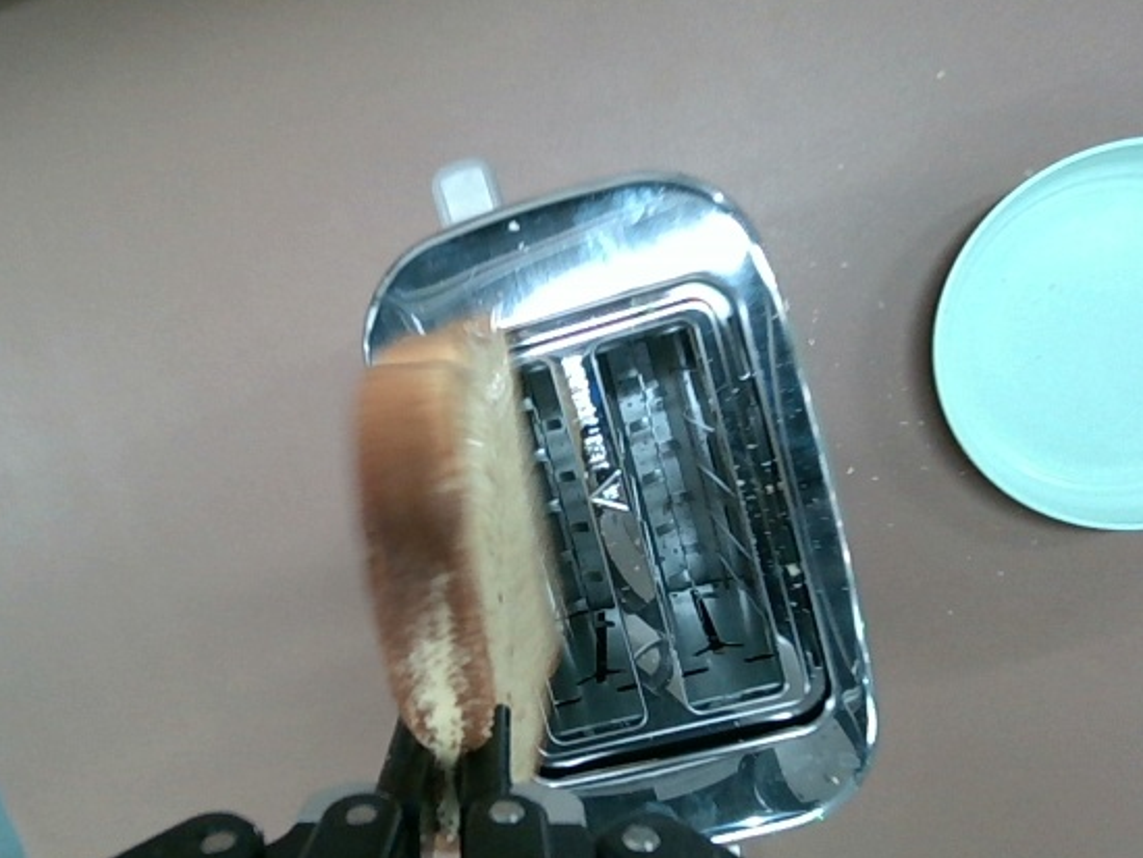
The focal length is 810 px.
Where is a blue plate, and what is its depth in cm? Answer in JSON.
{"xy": [1048, 320], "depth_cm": 42.6}
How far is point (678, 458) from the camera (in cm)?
29.2
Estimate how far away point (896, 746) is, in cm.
46.6
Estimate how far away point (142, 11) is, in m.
0.468
